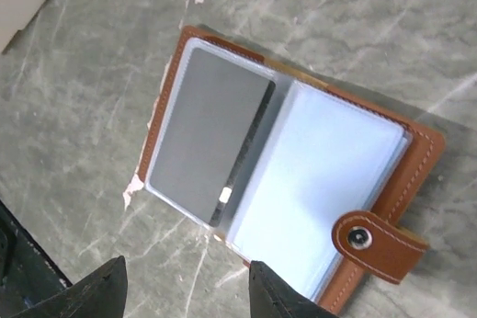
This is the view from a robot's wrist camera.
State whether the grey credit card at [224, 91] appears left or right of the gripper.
Confirmed: right.
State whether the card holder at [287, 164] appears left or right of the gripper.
Confirmed: right.
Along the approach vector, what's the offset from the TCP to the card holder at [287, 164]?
6.5 centimeters along the approach axis.
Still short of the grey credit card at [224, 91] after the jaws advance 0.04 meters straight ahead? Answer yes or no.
yes
